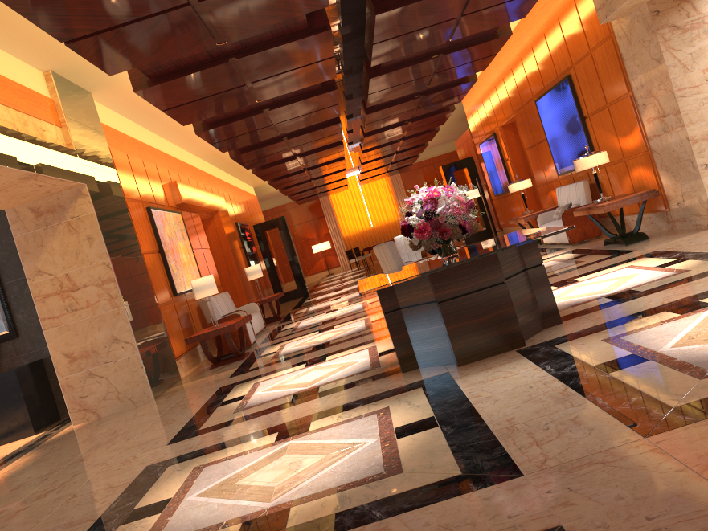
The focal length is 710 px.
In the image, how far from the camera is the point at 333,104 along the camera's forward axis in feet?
36.9

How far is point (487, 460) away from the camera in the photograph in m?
3.18

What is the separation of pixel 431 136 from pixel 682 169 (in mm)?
11606

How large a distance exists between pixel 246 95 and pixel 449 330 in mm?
5013

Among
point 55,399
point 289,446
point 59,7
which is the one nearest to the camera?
point 289,446

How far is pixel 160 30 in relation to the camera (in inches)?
232

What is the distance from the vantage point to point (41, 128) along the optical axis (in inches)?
311

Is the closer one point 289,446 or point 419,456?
point 419,456

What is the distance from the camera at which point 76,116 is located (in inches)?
350

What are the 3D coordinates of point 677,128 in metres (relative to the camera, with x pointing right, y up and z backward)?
(3.81, 1.62, -8.37)

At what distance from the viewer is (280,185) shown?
20186 mm

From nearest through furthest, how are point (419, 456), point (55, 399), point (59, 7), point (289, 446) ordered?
point (419, 456), point (289, 446), point (59, 7), point (55, 399)

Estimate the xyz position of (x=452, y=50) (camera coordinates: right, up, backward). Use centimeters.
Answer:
(142, 311, -1020)

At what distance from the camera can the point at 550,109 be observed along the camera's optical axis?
40.3 ft

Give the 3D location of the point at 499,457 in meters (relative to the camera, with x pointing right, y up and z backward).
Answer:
(0.64, -0.85, -3.18)

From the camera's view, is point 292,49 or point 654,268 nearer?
point 654,268

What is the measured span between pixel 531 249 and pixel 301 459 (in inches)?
101

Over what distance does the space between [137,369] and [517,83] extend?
924cm

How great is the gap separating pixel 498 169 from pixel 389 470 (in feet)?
48.7

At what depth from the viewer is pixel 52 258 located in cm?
855

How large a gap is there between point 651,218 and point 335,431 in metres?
7.09

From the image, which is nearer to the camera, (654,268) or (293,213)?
(654,268)

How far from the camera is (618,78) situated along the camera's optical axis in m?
9.39
